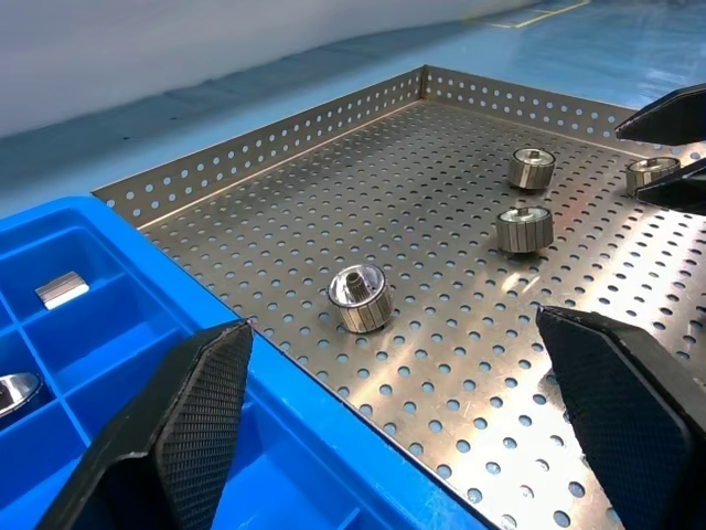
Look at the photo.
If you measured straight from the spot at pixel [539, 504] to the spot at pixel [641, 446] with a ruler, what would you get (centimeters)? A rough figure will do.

I'd say 14 cm.

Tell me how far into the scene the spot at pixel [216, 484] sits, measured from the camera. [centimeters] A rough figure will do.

It's about 8 cm away.

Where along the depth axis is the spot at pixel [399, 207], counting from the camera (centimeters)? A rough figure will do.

I'd say 37 cm.

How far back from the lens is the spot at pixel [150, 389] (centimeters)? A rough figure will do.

It's 7 cm away.

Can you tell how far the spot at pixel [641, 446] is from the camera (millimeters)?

It's about 68 mm away.

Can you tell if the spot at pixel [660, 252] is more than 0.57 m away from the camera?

No.

